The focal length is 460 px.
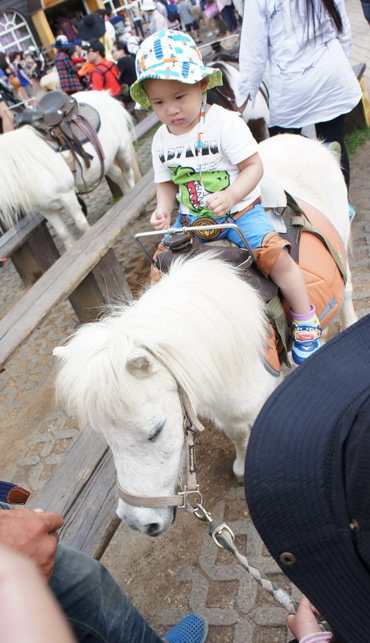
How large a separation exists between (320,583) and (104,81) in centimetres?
961

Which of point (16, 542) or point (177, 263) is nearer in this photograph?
point (16, 542)

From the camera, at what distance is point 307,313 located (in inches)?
85.4

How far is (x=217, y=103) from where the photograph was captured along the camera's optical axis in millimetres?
4871

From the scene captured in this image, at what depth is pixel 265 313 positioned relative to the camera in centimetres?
199

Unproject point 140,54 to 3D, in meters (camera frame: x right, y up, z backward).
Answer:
(-0.20, 1.20, -2.05)

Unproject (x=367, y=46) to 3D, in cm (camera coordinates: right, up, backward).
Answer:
(362, 548, -906)

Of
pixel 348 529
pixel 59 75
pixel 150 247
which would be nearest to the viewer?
pixel 348 529

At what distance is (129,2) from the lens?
25.0 meters

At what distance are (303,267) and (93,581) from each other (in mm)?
1651

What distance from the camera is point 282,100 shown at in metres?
3.50

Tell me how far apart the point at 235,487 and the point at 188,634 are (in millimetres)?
806

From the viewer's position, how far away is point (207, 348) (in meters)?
1.67

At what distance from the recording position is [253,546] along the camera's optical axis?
222cm

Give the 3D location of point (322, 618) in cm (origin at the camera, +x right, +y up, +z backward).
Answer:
(37, -81, -124)

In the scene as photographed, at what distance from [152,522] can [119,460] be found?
242mm

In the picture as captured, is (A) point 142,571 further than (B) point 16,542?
Yes

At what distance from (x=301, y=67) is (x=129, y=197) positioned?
6.77 ft

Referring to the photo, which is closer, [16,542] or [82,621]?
[16,542]

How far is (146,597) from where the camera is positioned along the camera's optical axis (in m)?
2.21

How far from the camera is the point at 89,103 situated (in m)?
5.71

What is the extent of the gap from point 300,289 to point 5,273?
549 centimetres

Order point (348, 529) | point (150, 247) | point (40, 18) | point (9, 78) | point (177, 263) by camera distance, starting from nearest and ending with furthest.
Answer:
point (348, 529) < point (177, 263) < point (150, 247) < point (9, 78) < point (40, 18)
